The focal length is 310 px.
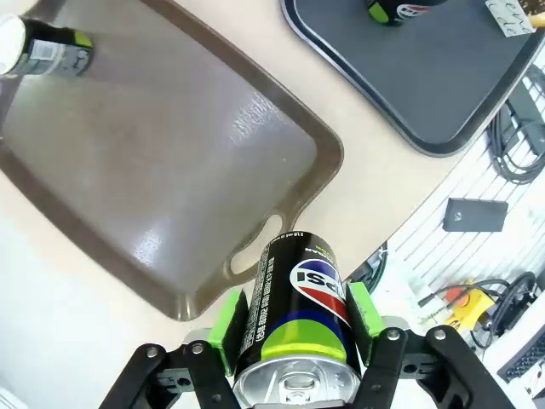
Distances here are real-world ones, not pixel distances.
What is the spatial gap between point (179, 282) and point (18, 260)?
0.908 ft

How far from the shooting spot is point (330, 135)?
0.283 meters

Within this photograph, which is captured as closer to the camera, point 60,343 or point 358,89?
point 358,89

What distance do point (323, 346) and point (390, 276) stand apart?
47.2cm

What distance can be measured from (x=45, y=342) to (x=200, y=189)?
43.6cm

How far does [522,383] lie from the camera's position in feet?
1.798

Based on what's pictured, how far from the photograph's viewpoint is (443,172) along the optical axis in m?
0.324

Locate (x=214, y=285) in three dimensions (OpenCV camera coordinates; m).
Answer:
(-0.077, 0.077, 0.356)

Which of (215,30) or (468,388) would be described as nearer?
(468,388)

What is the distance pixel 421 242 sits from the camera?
520 mm

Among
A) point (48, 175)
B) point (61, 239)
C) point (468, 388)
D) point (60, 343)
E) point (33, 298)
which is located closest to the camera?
point (468, 388)

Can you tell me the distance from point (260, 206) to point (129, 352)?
0.320 metres

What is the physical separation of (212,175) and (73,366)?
0.461 meters

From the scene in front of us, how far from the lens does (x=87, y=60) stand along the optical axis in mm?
250

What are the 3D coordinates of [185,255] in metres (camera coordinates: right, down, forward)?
(-0.110, 0.041, 0.349)

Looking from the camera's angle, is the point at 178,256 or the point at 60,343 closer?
the point at 178,256

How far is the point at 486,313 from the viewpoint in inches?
19.81

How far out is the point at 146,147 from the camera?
0.300 meters

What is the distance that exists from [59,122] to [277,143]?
0.841 ft

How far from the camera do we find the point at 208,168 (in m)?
0.312

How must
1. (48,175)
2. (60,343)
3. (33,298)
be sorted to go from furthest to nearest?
(60,343) > (33,298) > (48,175)

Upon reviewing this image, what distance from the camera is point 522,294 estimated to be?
1.781ft

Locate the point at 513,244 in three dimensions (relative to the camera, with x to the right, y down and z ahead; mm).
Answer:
(521, 55, 541)
